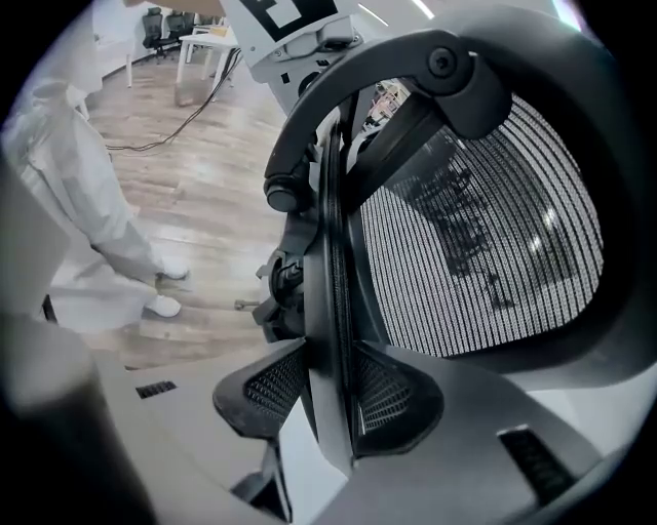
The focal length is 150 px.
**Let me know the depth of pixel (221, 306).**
76.4 cm.

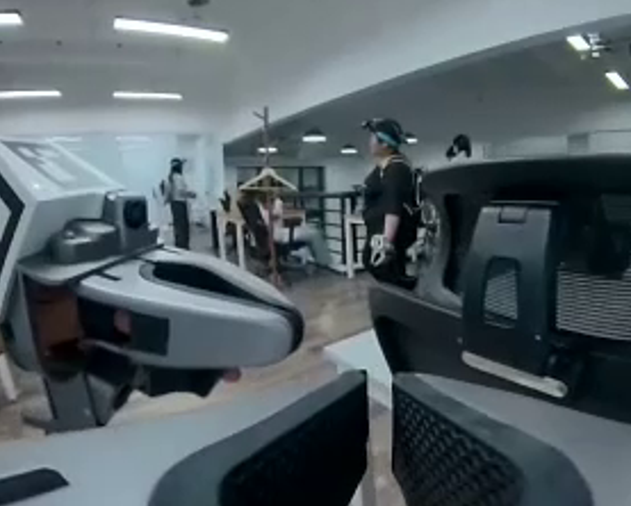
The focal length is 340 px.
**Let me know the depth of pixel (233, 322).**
15.8 cm.

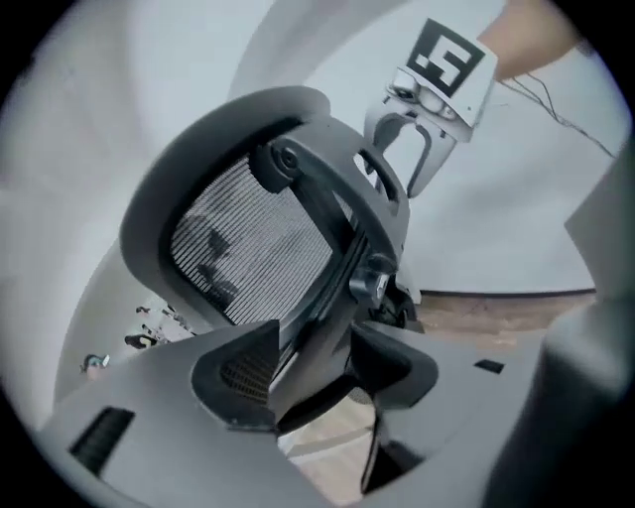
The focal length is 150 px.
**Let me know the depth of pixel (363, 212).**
7.9 cm.

